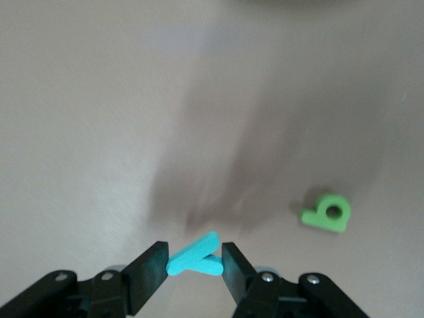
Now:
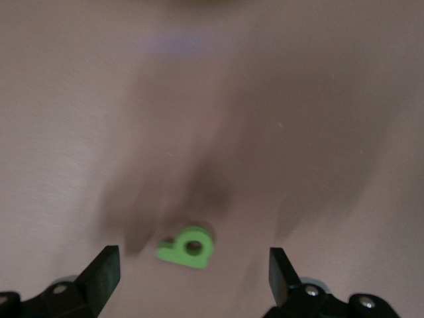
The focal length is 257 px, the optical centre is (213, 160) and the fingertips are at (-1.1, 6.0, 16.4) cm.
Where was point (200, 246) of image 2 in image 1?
[338, 211]
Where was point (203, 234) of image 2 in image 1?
[341, 198]
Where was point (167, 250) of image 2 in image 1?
[310, 214]
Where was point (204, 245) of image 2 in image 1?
[342, 209]
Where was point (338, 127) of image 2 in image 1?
out of view
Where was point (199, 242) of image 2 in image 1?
[337, 207]
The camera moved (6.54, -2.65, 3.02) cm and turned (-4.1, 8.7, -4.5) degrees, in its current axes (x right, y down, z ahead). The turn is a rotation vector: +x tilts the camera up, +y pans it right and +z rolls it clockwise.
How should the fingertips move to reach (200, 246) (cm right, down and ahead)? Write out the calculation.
In image 1: (338, 211)
Lens distortion: small
With the camera's turn undone = (338, 211) rotated by (4.1, -8.7, 4.5) degrees = (288, 197)
Disparity in x = 288 - 200 = 88 px
Pixels from centre = 288 - 213 = 75 px
Depth = (focal length × move right - pixels from centre × move ahead) / disparity = (257 × 6.54 - 75 × 3.02) / 88 = (1680.78 - 226.5) / 88 = 1454.28 / 88 = 16.5 cm
Right of the camera = (x - centre x) × depth / focal length = (200 - 213) × 16.5 / 257 = -0.8 cm
Down from the camera = (y - centre y) × depth / focal length = (246 - 160) × 16.5 / 257 = 5.5 cm
From the fingertips = (right, down, depth) - fingertips = (-0.8, 5.5, 16.5) - (-1.1, 6.0, 16.4) = (0.3, -0.5, 0.1) cm
Between the fingers? yes
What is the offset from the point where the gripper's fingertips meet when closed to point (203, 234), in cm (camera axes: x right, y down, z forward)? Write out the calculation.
In image 1: (341, 198)
Lens distortion: small
With the camera's turn undone = (341, 198) rotated by (4.1, -8.7, 4.5) degrees = (292, 185)
Disparity in x = 292 - 203 = 89 px
Pixels from centre = 292 - 213 = 79 px
Depth = (focal length × move right - pixels from centre × move ahead) / disparity = (257 × 6.54 - 79 × 3.02) / 89 = (1680.78 - 238.58) / 89 = 1442.2 / 89 = 16.2 cm
Right of the camera = (x - centre x) × depth / focal length = (203 - 213) × 16.2 / 257 = -0.6 cm
Down from the camera = (y - centre y) × depth / focal length = (234 - 160) × 16.2 / 257 = 4.7 cm
From the fingertips = (right, down, depth) - fingertips = (-0.6, 4.7, 16.2) - (-1.1, 6.0, 16.4) = (0.5, -1.3, -0.2) cm
Between the fingers? maybe
